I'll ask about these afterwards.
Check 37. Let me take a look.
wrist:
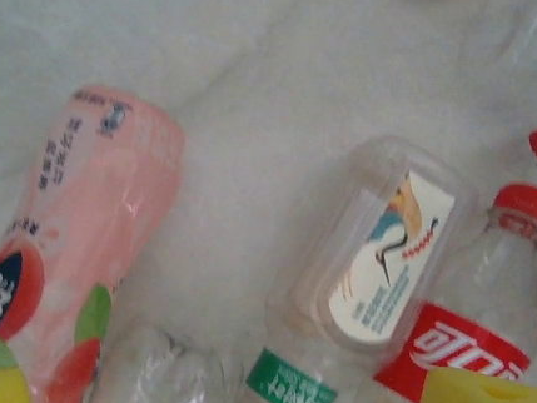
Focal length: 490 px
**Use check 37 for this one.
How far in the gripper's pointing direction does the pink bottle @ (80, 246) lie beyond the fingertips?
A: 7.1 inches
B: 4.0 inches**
B: 4.0 inches

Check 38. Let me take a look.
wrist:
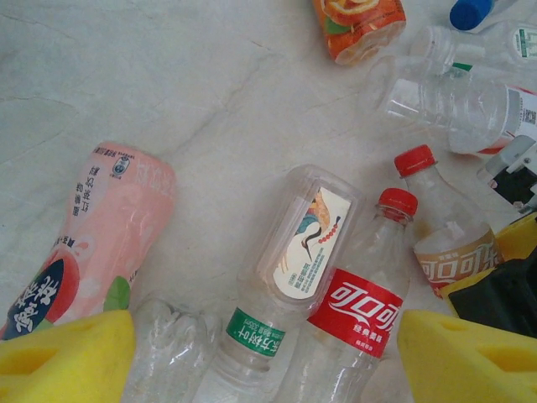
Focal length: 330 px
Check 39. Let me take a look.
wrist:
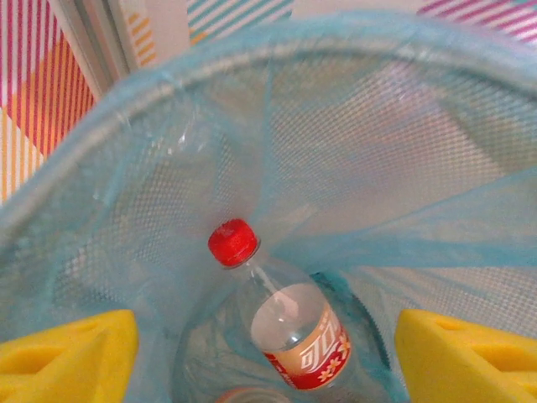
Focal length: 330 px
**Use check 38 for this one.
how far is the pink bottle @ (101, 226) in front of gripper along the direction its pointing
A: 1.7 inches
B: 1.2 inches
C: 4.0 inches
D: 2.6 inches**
C: 4.0 inches

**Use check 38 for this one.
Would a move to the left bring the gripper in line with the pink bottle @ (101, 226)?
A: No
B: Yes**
B: Yes

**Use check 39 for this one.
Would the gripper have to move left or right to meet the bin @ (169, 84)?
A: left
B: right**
A: left

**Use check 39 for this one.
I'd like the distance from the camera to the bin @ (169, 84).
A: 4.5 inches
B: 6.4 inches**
A: 4.5 inches

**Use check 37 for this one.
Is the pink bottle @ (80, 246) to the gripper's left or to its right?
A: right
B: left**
B: left

